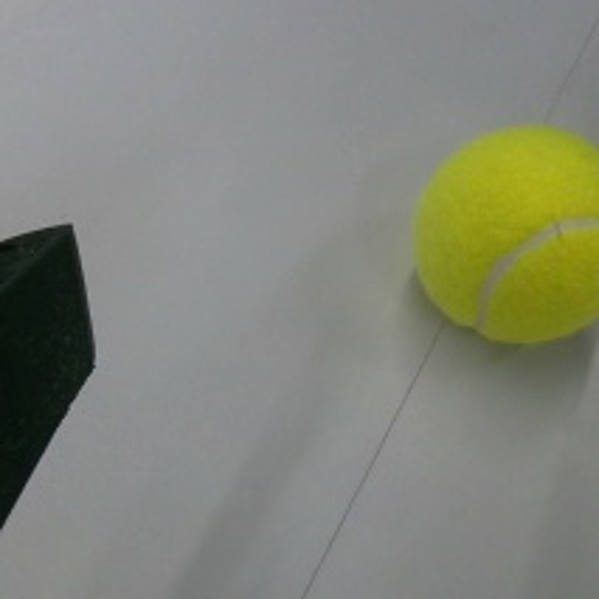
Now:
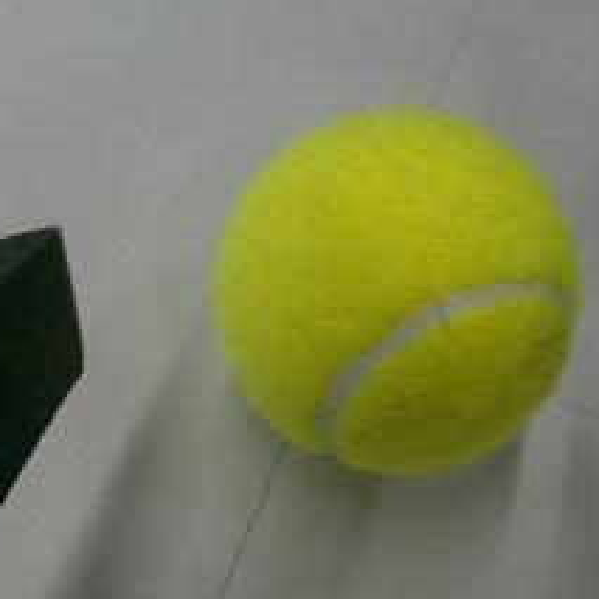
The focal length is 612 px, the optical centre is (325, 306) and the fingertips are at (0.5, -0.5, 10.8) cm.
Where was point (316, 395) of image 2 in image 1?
[482, 274]
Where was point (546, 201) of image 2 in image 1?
out of view
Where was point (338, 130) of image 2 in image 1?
[501, 134]
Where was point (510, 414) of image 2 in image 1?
[592, 294]
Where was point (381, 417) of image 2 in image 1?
[518, 286]
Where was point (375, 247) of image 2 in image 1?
[523, 192]
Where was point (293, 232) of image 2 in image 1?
[476, 184]
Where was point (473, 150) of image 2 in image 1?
[579, 148]
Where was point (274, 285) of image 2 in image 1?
[464, 212]
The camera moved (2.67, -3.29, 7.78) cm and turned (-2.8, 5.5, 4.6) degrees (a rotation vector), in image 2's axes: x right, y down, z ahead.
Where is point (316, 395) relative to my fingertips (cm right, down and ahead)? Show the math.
Same point in image 1: (482, 274)
Lens distortion: small
With the camera's turn undone = (482, 274) rotated by (2.8, -5.5, -4.6) degrees = (417, 235)
Shift in y = 235 - 395 = -160 px
Pixels from centre = 235 - 306 = -71 px
Depth = (focal length · move down - pixels from centre · move ahead) / shift = (612 · (-3.29) - (-71) · 7.78) / (-160) = (-2013.48 - (-552.38)) / (-160) = -1461.1 / (-160) = 9.1 cm
Right of the camera = (x - centre x) · depth / focal length = (316 - 325) · 9.1 / 612 = -0.1 cm
Down from the camera = (y - centre y) · depth / focal length = (395 - 306) · 9.1 / 612 = 1.3 cm
From the fingertips = (right, down, depth) - fingertips = (-0.1, 1.3, 9.1) - (0.5, -0.5, 10.8) = (-0.6, 1.8, -1.7) cm
Would closing now pinch that exact spot? maybe
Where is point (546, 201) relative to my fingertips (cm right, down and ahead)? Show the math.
Same point in image 1: out of view, so can't triangulate
Estimated depth ≈ 9.6 cm
Right of the camera = (x - centre x) · depth / focal length = (546 - 325) · 9.6 / 612 = 3.5 cm
Down from the camera = (y - centre y) · depth / focal length = (201 - 306) · 9.6 / 612 = -1.6 cm
From the fingertips = (right, down, depth) - fingertips = (3.5, -1.6, 9.6) - (0.5, -0.5, 10.8) = (3.0, -1.1, -1.2) cm
Would closing now pinch that exact spot? maybe
